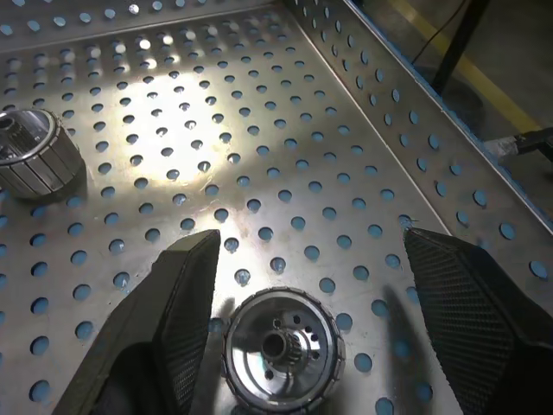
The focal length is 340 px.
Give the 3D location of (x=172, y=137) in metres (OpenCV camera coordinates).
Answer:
(-0.054, -0.040, 0.180)

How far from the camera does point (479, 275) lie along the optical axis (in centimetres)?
7.1

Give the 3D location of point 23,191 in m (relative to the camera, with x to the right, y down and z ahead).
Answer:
(-0.111, -0.009, 0.148)

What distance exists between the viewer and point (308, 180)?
16.6 cm

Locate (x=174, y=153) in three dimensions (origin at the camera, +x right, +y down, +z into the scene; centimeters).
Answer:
(-5.1, -3.0, 17.4)

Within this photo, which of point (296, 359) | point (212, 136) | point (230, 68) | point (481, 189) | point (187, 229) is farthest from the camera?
point (230, 68)

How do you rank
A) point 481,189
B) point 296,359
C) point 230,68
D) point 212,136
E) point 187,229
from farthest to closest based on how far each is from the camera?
point 230,68 > point 212,136 > point 187,229 > point 481,189 > point 296,359

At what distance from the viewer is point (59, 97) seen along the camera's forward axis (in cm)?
19.9

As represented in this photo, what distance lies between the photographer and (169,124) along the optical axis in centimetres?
18.6

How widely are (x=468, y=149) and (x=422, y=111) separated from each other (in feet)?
0.093

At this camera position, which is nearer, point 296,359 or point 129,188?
point 296,359

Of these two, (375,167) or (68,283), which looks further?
(375,167)

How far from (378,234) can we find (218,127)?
10.2 cm

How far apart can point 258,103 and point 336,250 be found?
102 millimetres

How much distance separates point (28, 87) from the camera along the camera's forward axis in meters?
0.204

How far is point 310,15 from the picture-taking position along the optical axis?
8.58 inches

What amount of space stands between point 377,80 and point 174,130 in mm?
111

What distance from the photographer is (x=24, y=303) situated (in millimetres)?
132

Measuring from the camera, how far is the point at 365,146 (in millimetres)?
177

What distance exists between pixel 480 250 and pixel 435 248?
11 mm

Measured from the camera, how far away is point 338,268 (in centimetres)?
14.1

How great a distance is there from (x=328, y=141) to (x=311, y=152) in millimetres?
12

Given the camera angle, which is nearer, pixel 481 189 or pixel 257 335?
pixel 257 335
